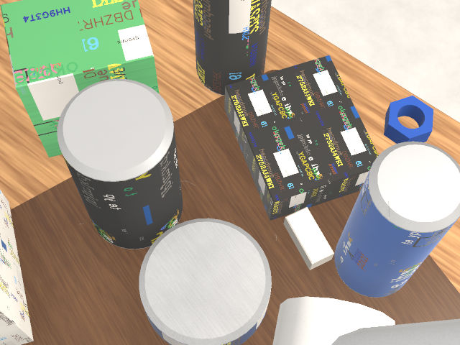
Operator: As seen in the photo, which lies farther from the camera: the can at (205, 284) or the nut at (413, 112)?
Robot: The nut, I'd say.
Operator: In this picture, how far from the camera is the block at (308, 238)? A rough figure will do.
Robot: 0.49 metres, roughly.
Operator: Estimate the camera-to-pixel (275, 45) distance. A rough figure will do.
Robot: Depth: 0.58 metres.
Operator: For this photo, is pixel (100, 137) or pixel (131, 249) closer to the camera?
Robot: That's pixel (100, 137).
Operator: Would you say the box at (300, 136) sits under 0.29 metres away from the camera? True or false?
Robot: false
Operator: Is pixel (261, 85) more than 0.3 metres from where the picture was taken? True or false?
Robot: true
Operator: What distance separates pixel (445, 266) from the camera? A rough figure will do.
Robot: Its depth is about 0.50 metres.
